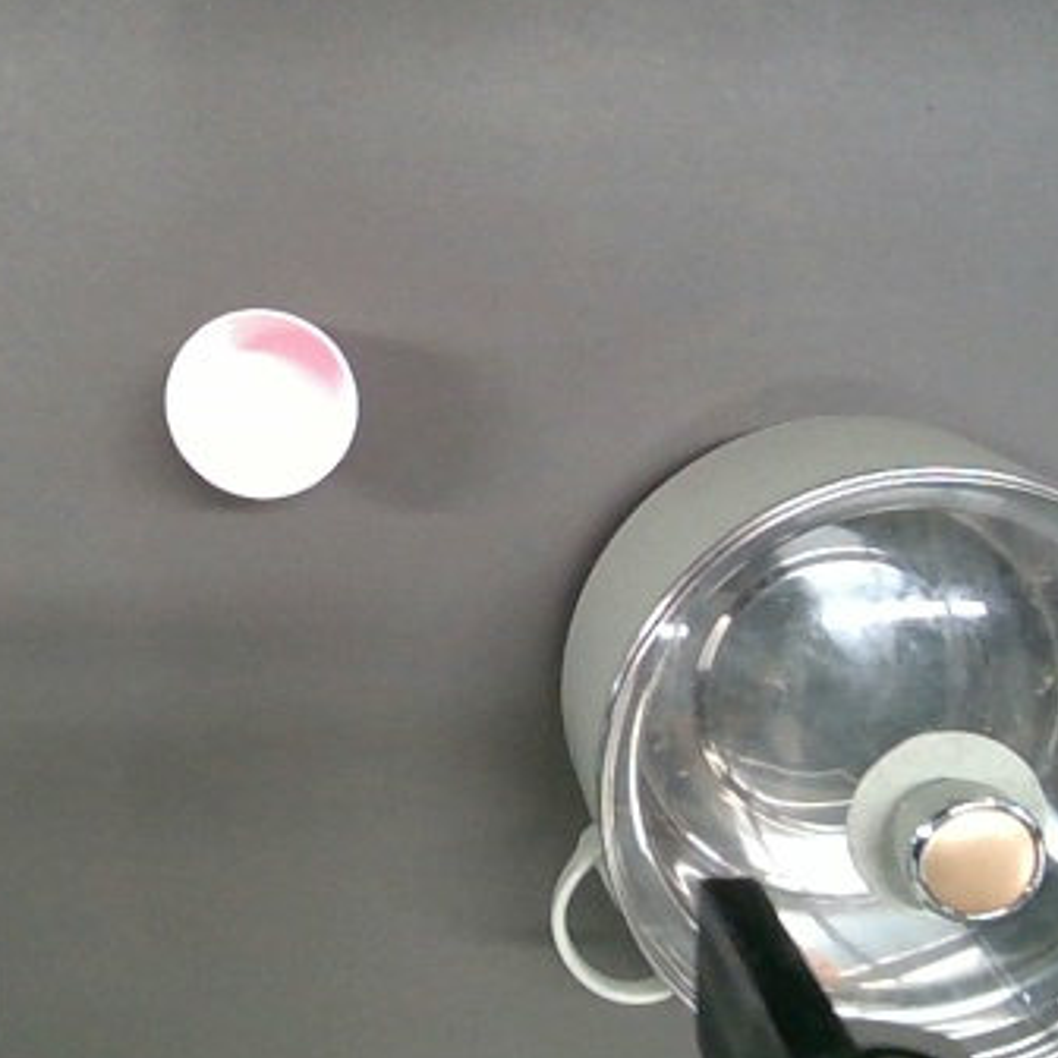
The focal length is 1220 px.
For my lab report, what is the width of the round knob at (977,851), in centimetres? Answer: About 4.4 cm
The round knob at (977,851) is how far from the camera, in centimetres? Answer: About 39.9 cm
